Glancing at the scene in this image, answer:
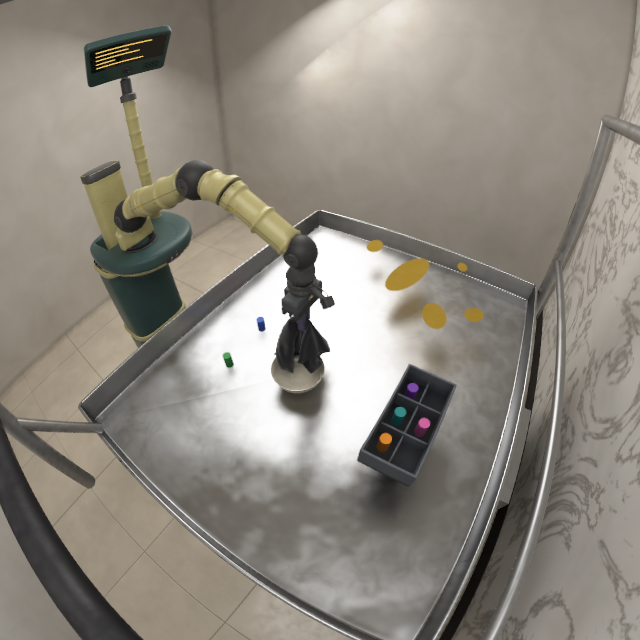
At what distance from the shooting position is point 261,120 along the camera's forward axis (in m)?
2.393

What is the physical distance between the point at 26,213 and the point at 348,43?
2.444 meters

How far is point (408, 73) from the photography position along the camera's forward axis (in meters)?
1.591

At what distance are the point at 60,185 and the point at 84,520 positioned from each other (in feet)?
6.914

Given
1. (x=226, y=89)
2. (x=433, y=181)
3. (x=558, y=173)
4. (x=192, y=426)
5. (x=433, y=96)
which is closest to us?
(x=192, y=426)

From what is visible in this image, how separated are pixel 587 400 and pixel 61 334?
328.2 centimetres

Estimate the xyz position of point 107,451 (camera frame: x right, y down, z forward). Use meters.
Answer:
(-1.188, 0.735, 1.445)

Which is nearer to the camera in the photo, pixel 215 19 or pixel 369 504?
pixel 369 504

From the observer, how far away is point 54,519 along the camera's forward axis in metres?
1.102

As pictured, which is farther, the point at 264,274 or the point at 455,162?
the point at 455,162

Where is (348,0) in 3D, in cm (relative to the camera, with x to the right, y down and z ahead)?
(18.6, -209.1, 138.9)

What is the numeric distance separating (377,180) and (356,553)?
2.293m

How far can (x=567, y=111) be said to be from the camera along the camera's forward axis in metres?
1.198

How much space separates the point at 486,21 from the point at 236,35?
76.33 inches

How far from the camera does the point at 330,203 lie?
2603mm

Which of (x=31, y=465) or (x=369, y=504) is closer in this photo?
(x=369, y=504)

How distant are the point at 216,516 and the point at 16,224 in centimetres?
222.9

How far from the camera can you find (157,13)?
57.58 inches

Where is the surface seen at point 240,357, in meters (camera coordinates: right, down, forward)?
(-0.244, 0.115, 0.975)

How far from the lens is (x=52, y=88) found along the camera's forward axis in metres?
1.202

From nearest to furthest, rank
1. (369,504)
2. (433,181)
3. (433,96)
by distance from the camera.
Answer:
(369,504)
(433,96)
(433,181)

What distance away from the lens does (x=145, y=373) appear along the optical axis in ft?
3.029

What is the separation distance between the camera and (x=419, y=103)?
169.5 cm
